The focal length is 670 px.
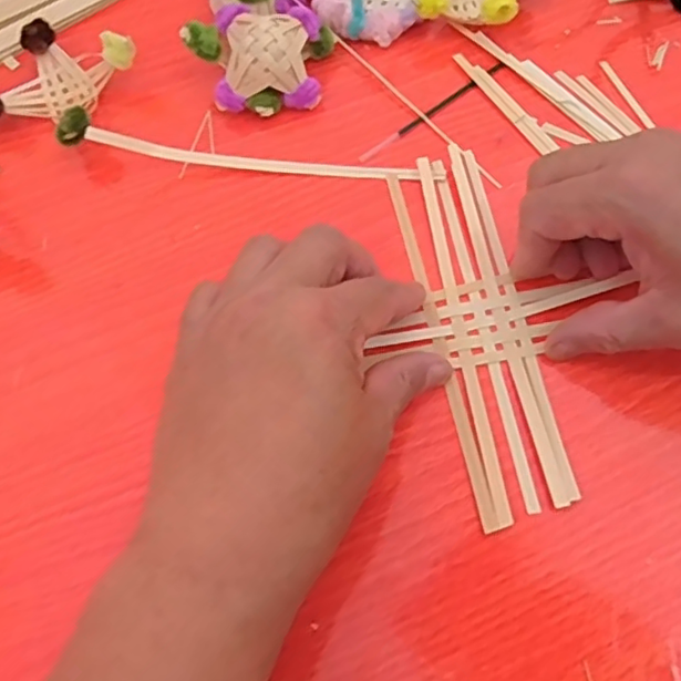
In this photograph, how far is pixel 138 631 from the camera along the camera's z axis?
18.8 cm

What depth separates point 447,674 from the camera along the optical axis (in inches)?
9.49

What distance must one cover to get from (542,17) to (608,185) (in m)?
0.187

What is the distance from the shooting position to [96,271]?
31.8cm

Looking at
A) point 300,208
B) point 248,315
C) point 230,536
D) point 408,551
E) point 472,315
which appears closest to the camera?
point 230,536

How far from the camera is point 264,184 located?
0.325 m

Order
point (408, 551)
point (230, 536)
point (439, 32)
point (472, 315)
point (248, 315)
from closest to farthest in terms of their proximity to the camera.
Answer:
point (230, 536) → point (248, 315) → point (408, 551) → point (472, 315) → point (439, 32)

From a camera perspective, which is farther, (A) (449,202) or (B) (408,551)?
(A) (449,202)

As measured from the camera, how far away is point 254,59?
323 mm

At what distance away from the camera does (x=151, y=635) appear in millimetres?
187

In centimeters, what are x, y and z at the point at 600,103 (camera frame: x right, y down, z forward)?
(13.3, -12.1, 32.2)

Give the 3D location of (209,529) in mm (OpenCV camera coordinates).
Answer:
(-36, 52, 195)

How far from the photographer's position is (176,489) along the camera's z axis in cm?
20.4

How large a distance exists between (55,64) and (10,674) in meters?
0.288

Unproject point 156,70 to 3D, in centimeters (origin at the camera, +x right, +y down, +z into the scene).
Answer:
(-10.3, -15.1, 37.0)

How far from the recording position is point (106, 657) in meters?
0.189

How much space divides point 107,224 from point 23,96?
3.79 inches

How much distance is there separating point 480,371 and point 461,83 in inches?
6.25

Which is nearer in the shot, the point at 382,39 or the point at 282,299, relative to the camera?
the point at 282,299

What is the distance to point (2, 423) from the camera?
0.295m

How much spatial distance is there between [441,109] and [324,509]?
8.67 inches

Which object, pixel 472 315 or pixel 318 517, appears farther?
pixel 472 315

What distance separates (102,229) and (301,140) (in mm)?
105
